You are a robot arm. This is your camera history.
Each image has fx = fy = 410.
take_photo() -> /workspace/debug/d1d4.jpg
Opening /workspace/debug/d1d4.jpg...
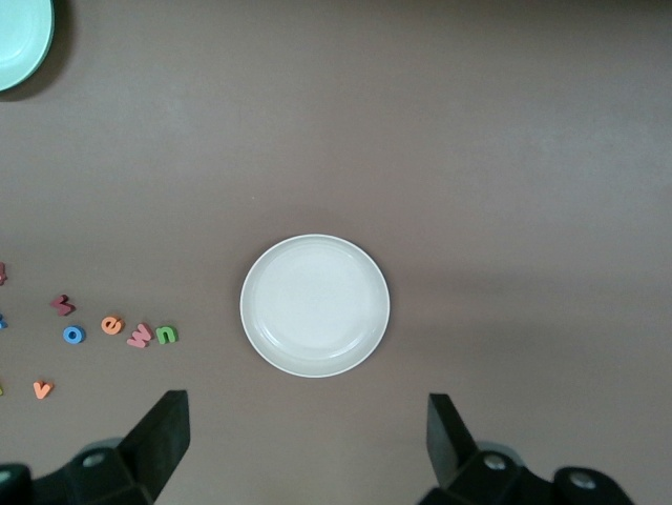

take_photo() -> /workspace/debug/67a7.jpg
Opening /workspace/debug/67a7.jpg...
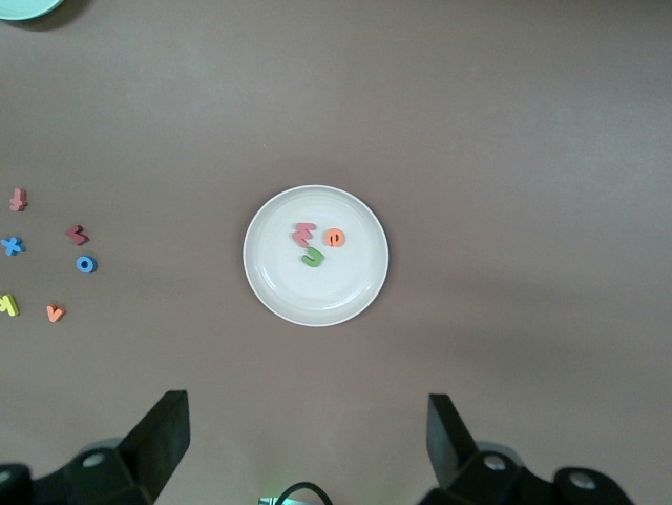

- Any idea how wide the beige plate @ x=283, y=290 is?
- Roughly 202 mm.
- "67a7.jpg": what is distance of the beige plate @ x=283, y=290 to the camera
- Roughly 590 mm.
